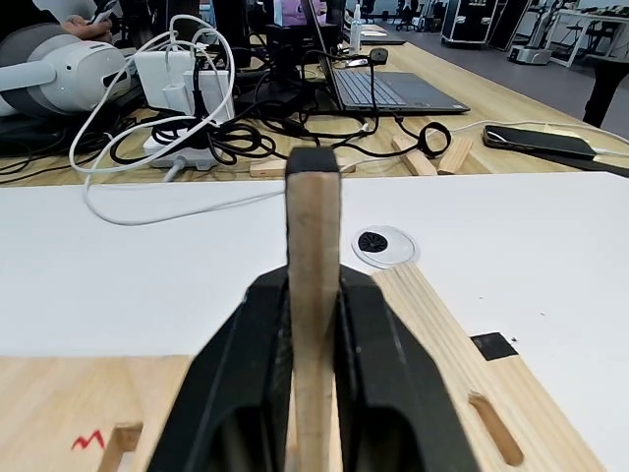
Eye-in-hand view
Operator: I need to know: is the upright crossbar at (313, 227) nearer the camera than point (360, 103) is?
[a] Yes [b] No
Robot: [a] Yes
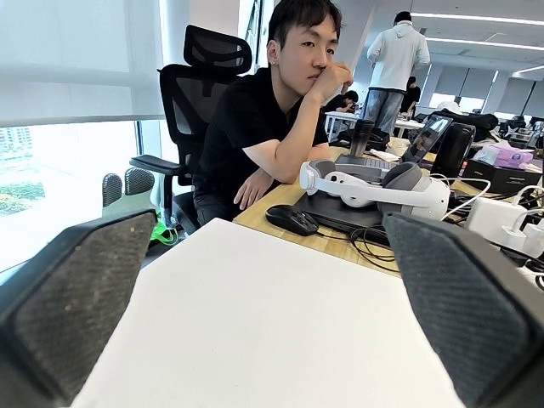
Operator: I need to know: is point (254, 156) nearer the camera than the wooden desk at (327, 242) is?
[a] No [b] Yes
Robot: [a] No
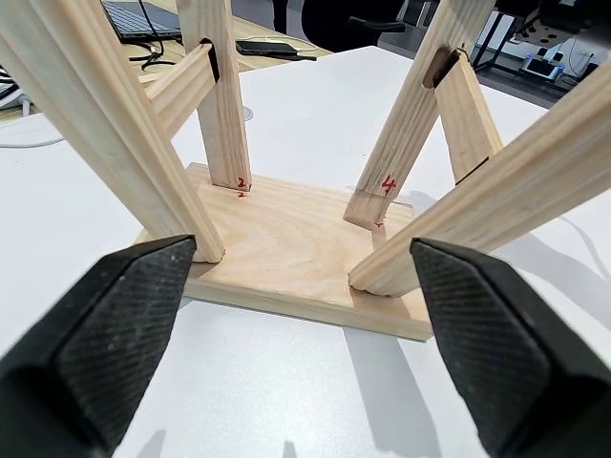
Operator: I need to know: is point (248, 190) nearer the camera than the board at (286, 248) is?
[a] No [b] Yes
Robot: [a] No
